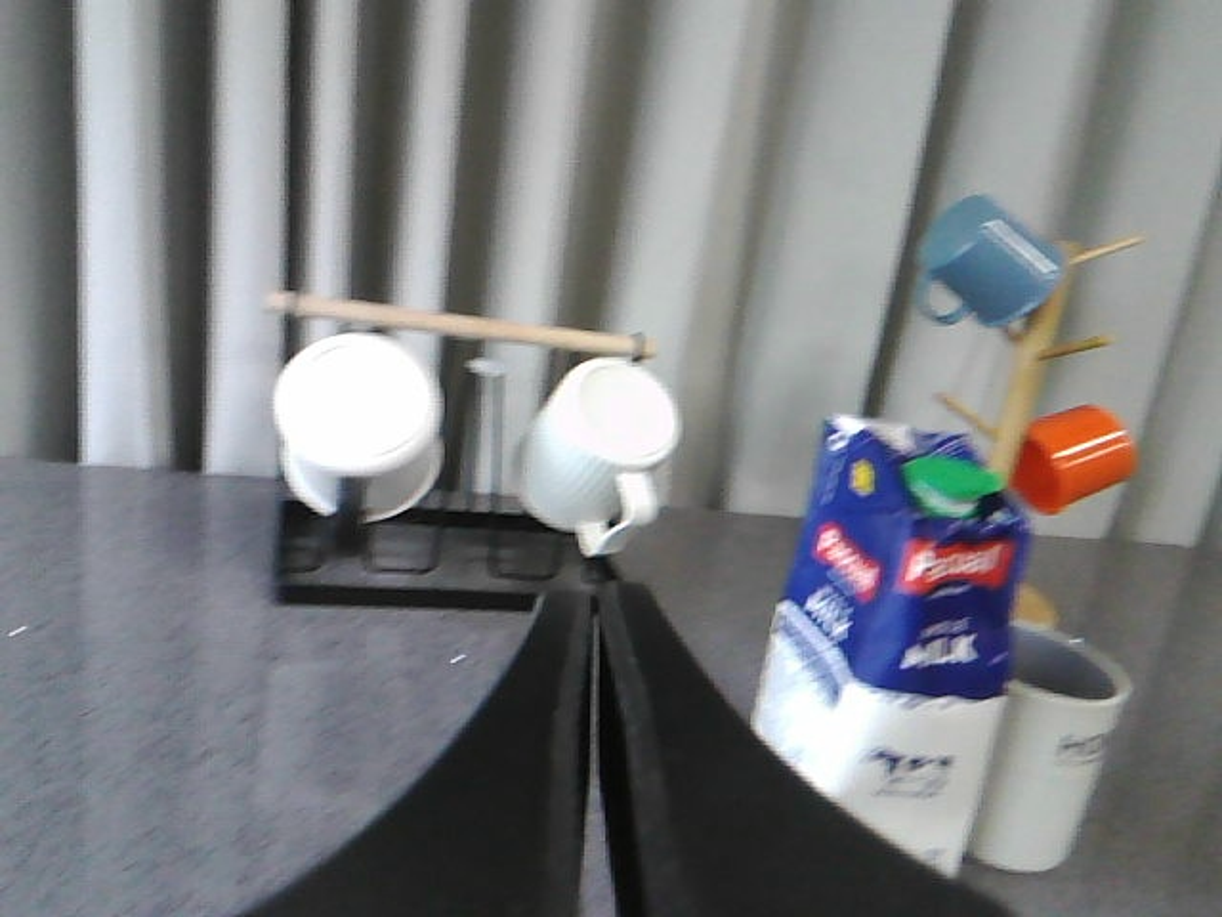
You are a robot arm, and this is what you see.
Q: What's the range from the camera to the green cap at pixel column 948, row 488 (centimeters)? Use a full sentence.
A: The z-distance from the camera to the green cap at pixel column 948, row 488 is 35.2 centimeters.
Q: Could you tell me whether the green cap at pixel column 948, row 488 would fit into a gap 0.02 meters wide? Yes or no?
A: no
